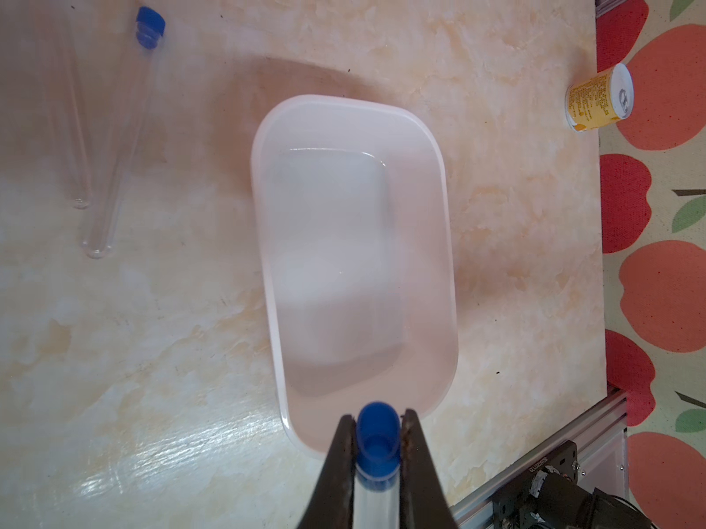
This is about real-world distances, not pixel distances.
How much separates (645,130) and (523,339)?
17.89 inches

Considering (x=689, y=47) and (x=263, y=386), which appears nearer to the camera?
(x=263, y=386)

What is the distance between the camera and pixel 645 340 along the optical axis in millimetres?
542

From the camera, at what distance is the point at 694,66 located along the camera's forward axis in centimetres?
45.2

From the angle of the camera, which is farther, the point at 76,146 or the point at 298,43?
the point at 298,43

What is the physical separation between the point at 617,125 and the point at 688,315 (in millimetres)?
352

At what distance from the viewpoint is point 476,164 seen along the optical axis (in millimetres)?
368

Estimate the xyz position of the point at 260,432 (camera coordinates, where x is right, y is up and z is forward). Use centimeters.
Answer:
(-7.8, -13.2, 25.7)

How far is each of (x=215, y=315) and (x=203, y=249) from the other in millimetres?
49

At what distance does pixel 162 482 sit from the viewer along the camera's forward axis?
22.7cm

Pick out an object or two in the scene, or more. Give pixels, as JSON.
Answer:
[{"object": "held test tube", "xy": [374, 499]}]

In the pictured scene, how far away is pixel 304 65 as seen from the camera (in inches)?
10.49

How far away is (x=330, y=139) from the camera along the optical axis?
259mm

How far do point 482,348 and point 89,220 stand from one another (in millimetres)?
408

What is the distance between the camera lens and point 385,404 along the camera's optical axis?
8.9cm

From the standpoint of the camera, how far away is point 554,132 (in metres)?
0.445

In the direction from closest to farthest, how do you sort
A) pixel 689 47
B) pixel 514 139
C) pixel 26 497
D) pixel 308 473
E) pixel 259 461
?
pixel 26 497 → pixel 259 461 → pixel 308 473 → pixel 514 139 → pixel 689 47

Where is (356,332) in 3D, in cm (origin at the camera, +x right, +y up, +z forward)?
(0.4, -6.3, 29.4)
